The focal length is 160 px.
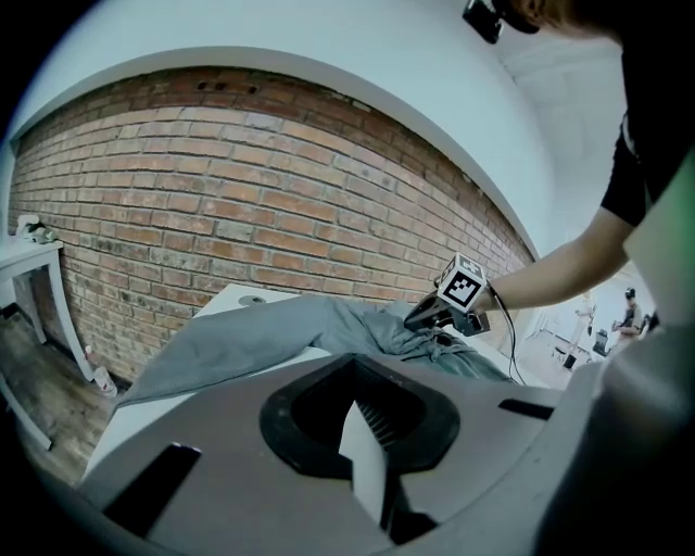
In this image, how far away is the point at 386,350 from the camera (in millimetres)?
291

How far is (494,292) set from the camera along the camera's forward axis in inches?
10.49

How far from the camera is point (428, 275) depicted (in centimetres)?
73.3

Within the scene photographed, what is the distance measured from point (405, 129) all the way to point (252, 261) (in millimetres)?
740

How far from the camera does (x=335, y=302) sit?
1.539ft

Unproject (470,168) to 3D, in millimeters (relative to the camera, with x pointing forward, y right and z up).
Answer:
(554, 526, 476)

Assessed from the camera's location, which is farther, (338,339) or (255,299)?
(255,299)

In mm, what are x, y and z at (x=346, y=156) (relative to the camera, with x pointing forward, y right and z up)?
(469, -16, 392)

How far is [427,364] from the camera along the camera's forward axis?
0.269 metres

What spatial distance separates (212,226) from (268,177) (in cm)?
22.2

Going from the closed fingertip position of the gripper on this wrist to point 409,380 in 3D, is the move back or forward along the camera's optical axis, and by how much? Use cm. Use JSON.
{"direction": "back", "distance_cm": 3.9}

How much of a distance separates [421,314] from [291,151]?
575 millimetres

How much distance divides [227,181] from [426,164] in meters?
0.726

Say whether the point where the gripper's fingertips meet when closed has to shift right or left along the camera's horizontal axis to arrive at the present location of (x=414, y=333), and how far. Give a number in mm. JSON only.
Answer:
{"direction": "right", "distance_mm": 133}

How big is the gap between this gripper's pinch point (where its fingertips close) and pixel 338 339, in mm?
199

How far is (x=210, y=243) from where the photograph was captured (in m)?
0.399

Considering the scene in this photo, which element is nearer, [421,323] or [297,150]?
[421,323]

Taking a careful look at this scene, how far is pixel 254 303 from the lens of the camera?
0.357m

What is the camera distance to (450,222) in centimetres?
69.9

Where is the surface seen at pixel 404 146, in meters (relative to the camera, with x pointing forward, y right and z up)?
(0.518, 0.203, 0.502)

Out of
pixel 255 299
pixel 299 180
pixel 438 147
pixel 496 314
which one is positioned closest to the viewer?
pixel 255 299

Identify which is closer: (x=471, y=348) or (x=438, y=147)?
(x=471, y=348)

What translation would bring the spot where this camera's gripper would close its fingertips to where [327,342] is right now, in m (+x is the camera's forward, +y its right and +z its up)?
(0.172, -0.052, -0.067)

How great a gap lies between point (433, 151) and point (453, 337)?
73.2 cm

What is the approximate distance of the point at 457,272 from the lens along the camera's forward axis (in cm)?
25.2

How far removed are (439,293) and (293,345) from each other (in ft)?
0.879

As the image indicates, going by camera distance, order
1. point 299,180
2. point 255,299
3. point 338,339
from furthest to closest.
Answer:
1. point 299,180
2. point 255,299
3. point 338,339
